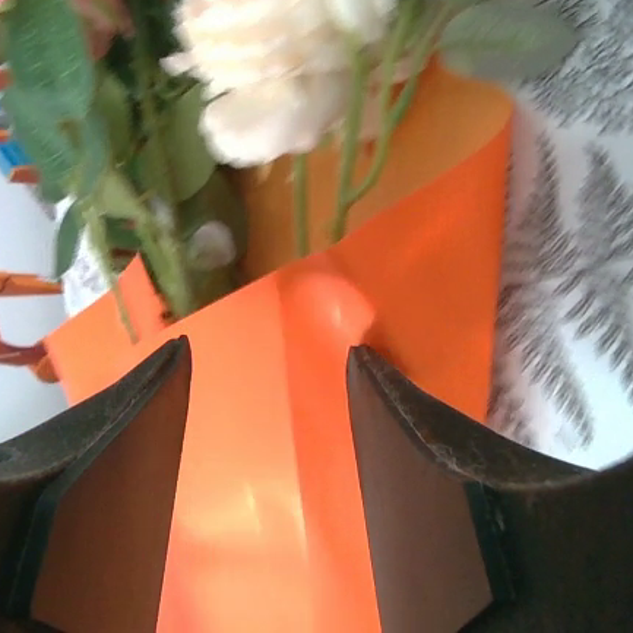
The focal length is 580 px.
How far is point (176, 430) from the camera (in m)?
0.13
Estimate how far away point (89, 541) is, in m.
0.07
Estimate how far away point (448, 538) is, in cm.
6.3
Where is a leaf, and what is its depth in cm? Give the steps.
Location: (509, 41)
Edges: (443, 35), (574, 49)
Size in the image = √((574 - 443)² + (49 - 35)²) = 132 px
Real size ≈ 3.1 cm
Depth = focal length × real size / size in the image = 580 × 3.1 / 132 = 13.6 cm
